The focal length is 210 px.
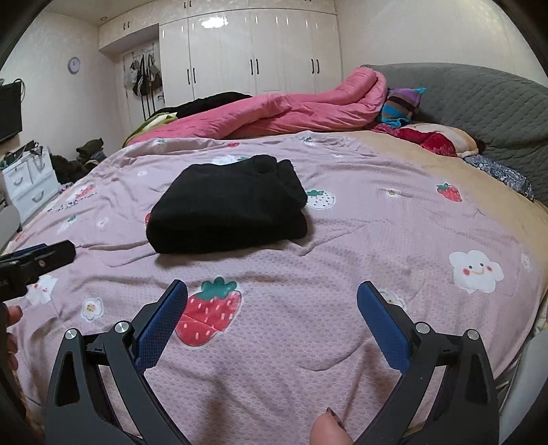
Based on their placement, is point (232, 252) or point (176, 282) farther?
point (232, 252)

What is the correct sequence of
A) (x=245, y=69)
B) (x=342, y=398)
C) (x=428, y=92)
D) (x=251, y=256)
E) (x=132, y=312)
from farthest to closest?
(x=245, y=69) > (x=428, y=92) > (x=251, y=256) > (x=132, y=312) > (x=342, y=398)

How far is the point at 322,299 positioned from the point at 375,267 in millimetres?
55

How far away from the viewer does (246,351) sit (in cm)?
12.8

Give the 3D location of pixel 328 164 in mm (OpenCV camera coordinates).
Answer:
(122, -131, 433)

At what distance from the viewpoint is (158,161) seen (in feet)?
2.007

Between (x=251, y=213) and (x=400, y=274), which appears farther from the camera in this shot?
(x=251, y=213)

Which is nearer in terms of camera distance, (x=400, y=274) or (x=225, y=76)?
(x=400, y=274)

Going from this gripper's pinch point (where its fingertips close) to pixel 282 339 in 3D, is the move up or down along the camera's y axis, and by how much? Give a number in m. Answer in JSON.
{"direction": "down", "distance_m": 0.046}

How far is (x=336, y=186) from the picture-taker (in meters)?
0.374

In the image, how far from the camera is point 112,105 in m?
2.104

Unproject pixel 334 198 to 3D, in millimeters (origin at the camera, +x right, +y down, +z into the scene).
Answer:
(101, -43, 334)

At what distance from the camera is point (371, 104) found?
42.89 inches

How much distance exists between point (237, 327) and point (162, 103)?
3429mm

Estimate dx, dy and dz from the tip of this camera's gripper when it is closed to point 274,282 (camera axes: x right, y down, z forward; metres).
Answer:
(0.001, 0.016, 0.056)

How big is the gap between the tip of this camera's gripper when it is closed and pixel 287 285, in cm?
5.6

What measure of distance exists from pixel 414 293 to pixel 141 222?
0.408 m

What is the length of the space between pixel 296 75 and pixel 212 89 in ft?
3.555

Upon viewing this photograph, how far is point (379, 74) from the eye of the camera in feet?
3.768

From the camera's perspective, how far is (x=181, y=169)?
545 millimetres

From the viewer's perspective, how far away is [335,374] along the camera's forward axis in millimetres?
107

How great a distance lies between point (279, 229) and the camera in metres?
0.238

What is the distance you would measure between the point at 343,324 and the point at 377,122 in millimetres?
1371

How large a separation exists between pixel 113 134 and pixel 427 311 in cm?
360.7

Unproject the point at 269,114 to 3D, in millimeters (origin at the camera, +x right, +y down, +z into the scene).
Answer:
(-17, -551, 951)

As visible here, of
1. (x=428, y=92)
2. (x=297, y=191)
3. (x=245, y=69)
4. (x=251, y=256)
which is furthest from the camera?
(x=245, y=69)

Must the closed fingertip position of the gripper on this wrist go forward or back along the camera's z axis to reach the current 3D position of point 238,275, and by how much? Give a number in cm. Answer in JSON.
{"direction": "forward", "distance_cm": 6.2}
